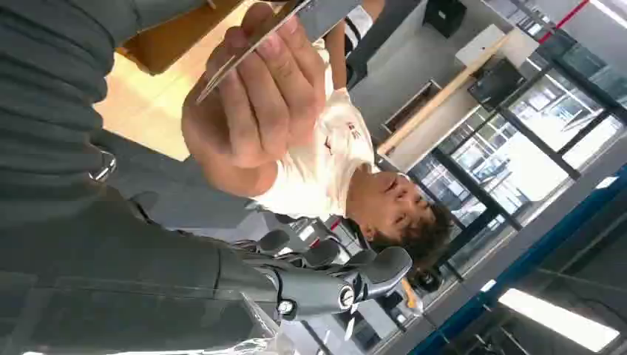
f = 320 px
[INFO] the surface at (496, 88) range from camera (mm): 2517
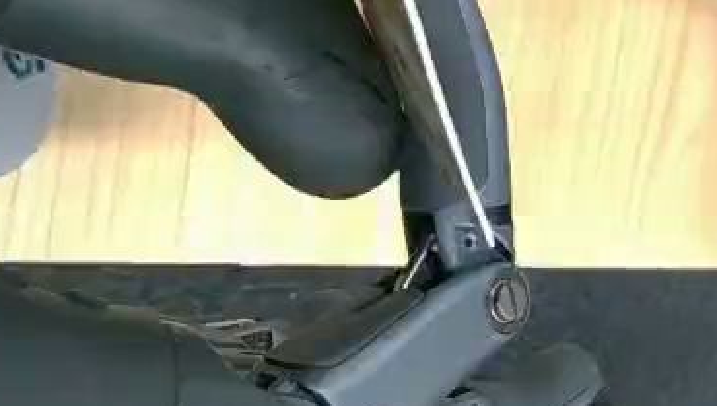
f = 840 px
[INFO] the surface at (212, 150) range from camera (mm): 255
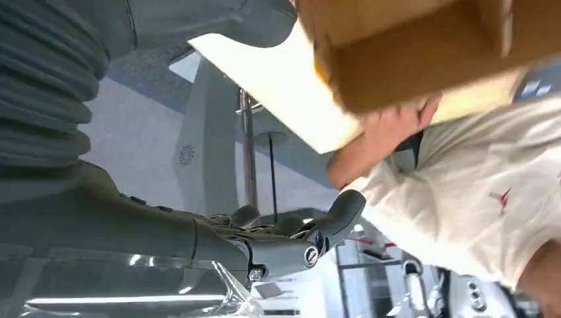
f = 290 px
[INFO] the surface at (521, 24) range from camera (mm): 158
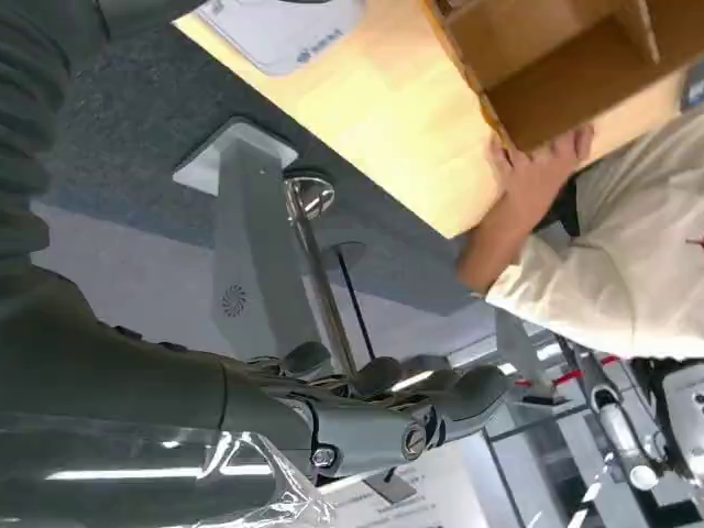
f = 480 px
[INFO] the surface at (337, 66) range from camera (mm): 391
